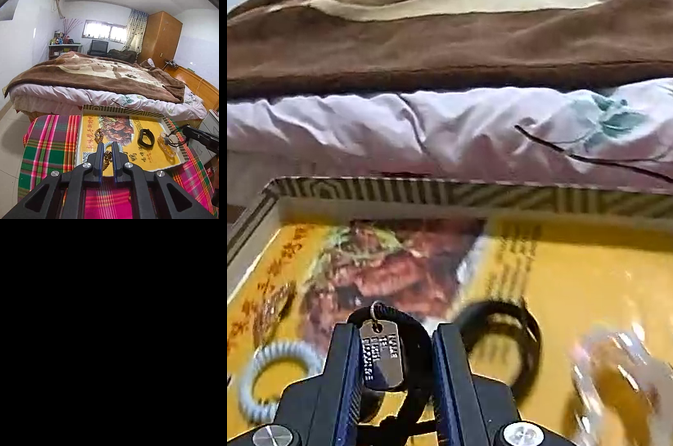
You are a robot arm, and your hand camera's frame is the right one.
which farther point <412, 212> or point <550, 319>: point <412, 212>
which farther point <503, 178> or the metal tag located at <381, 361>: point <503, 178>
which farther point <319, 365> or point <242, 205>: point <242, 205>
